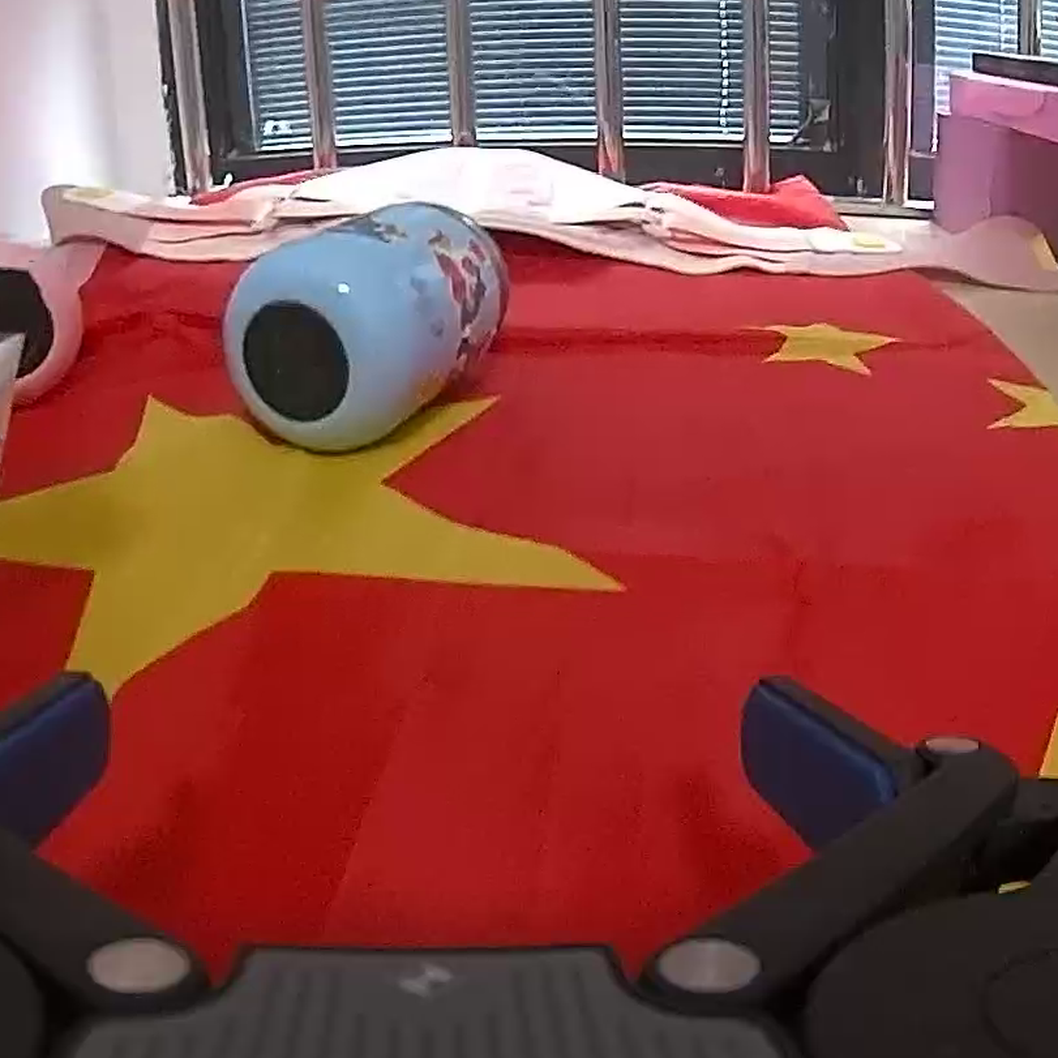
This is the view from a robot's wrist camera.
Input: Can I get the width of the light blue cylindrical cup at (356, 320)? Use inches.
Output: roughly 3.1 inches
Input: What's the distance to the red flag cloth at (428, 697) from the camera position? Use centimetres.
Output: roughly 22.9 centimetres
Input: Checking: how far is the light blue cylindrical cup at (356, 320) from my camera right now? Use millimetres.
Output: roughly 338 millimetres
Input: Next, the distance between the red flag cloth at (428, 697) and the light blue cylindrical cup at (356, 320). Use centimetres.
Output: roughly 15.3 centimetres
